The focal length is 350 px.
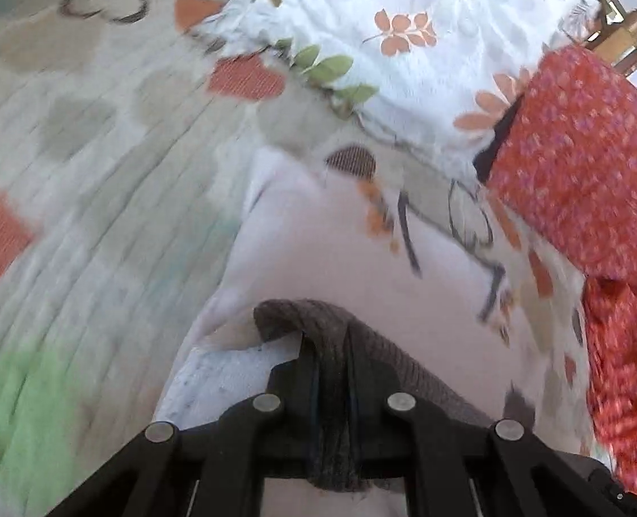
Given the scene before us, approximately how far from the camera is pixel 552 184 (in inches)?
21.24

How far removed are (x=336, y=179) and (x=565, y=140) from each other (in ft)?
1.42

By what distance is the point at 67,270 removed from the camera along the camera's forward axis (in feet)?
0.61

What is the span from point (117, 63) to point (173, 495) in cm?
35.0

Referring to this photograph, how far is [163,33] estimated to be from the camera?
0.977 ft

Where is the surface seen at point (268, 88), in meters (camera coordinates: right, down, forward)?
(-0.058, -0.189, 0.353)

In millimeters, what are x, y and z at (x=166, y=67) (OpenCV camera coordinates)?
(-156, -190, 289)

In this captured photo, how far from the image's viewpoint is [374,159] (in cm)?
40.4

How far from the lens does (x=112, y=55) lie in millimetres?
255

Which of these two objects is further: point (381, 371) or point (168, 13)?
point (168, 13)

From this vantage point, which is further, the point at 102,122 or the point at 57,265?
the point at 102,122

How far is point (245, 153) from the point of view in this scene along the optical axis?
0.31 meters

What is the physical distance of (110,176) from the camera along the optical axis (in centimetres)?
22.7

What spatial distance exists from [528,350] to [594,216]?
0.36 metres

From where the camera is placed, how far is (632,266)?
1.901 feet

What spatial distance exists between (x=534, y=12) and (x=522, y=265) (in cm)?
39.1

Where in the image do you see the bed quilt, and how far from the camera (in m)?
(53, 145), 0.203 m

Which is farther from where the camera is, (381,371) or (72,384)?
(72,384)
